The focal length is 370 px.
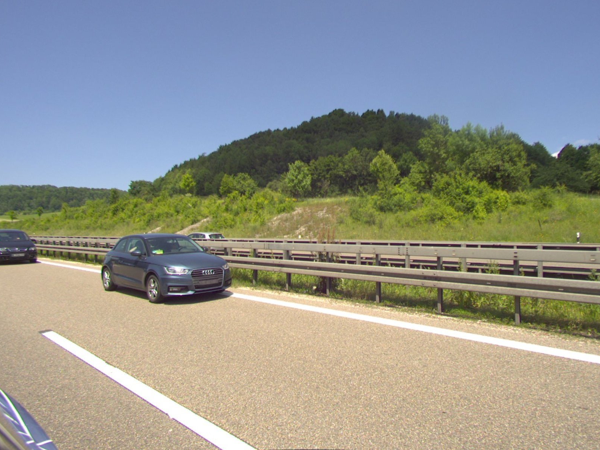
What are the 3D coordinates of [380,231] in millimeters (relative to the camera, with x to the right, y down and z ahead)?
(7409, 620, 34205)

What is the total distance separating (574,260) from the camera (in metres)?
5.39

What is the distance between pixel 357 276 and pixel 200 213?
190ft

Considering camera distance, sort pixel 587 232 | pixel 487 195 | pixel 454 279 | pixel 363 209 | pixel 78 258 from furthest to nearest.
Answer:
pixel 363 209
pixel 487 195
pixel 587 232
pixel 78 258
pixel 454 279

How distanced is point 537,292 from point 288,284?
5.92 m

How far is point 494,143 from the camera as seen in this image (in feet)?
151

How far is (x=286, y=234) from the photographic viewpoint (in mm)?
42115

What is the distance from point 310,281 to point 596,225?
23196 mm

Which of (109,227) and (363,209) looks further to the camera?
(109,227)

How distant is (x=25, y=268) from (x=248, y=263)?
11965 mm

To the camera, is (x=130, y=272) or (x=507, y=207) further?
(x=507, y=207)

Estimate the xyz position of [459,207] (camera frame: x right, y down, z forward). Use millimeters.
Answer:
(13912, -1502, 32156)

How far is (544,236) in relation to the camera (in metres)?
24.5

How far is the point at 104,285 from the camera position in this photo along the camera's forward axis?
9.77 metres

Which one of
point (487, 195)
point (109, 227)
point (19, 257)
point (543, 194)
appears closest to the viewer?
point (19, 257)

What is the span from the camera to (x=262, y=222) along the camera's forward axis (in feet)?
156

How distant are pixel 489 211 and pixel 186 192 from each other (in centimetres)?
6011

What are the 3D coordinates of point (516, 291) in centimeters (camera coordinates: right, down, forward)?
(333, 100, 566)

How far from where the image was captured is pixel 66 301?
827cm

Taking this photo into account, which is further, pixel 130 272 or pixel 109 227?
pixel 109 227

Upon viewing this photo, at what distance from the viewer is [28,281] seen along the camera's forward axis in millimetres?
11798

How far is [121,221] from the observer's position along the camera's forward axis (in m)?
78.9

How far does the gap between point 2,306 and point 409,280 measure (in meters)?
8.15
